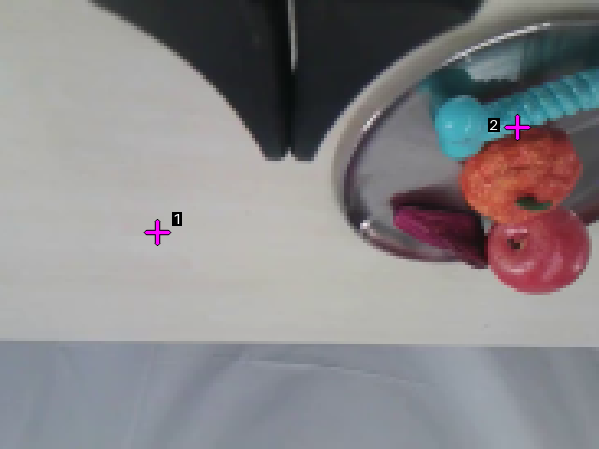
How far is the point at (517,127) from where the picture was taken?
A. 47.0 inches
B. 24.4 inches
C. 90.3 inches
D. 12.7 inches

D

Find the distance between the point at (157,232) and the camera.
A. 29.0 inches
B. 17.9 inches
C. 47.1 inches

B

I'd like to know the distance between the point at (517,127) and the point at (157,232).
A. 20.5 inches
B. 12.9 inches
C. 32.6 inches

B

